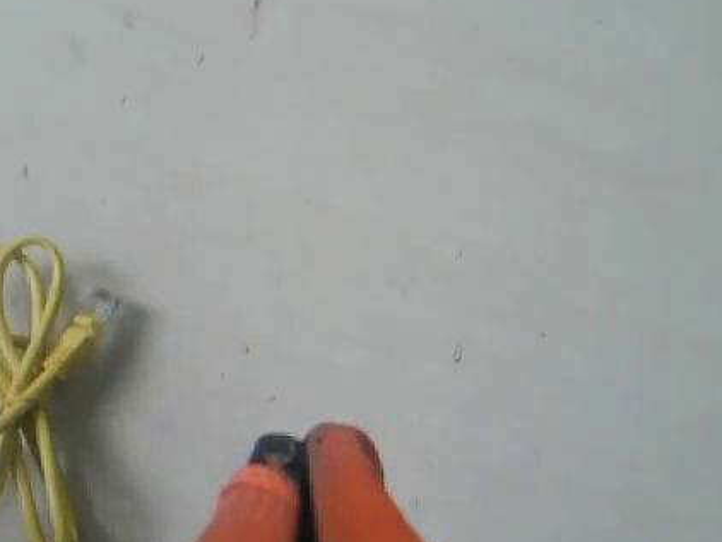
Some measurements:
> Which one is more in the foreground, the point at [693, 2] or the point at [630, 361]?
The point at [630, 361]
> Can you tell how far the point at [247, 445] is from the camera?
About 332 mm
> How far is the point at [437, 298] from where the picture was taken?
About 364 mm
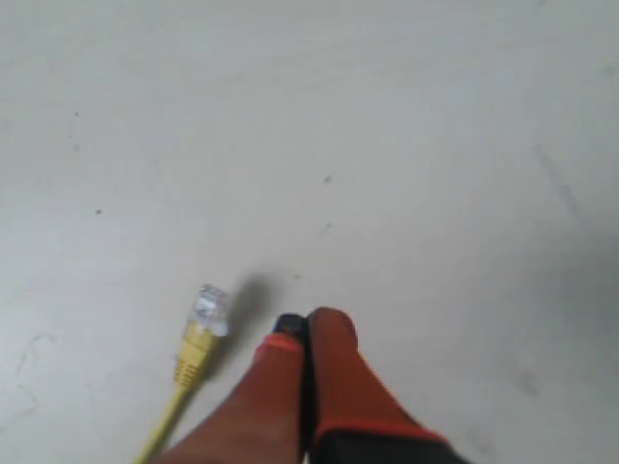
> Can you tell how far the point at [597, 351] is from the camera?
About 179 mm
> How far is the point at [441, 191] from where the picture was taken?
About 188 mm
